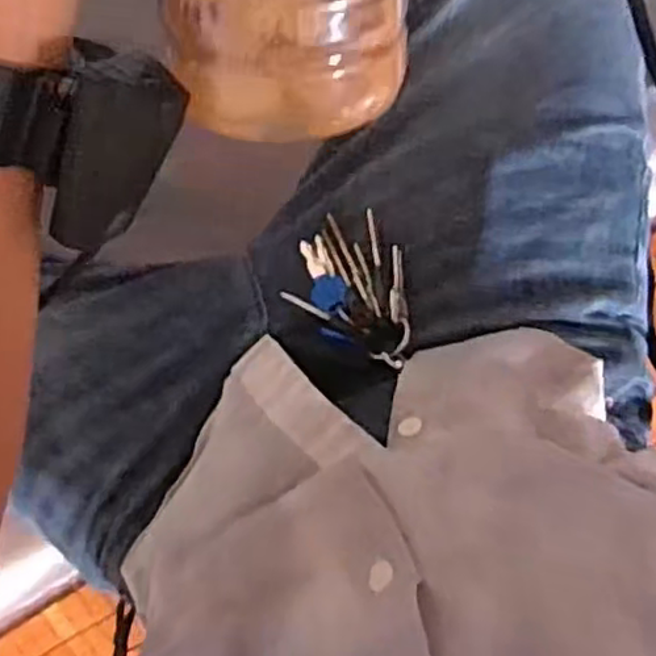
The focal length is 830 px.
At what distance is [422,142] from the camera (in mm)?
539

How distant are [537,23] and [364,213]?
0.164 meters

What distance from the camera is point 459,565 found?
1.105 ft

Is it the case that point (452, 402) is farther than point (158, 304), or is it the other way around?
point (158, 304)

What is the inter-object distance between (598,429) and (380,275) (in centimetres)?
15.1

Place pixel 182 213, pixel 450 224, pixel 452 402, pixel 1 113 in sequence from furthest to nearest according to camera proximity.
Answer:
1. pixel 182 213
2. pixel 450 224
3. pixel 452 402
4. pixel 1 113

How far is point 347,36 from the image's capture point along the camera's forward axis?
27.2 cm

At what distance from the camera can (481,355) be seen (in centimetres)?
47.4

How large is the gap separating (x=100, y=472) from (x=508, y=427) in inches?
10.17

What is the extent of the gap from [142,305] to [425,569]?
30.6cm

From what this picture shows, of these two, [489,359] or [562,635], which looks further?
[489,359]

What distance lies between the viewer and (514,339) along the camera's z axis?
0.484m

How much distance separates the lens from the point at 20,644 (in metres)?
0.664

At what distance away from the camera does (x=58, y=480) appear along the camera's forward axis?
53.6 centimetres

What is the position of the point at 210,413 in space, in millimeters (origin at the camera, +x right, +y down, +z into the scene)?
(-72, 52, 509)

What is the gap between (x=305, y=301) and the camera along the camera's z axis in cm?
50.7

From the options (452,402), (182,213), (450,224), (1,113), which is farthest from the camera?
(182,213)

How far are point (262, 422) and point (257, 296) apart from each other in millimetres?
102

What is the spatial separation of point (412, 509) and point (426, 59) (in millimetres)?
326

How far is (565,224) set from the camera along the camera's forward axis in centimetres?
51.6

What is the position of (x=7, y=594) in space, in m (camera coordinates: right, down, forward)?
(-0.257, 0.213, 0.663)

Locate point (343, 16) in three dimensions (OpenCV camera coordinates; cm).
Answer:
(0.5, -10.2, 26.8)

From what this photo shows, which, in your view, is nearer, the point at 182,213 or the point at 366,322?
the point at 366,322
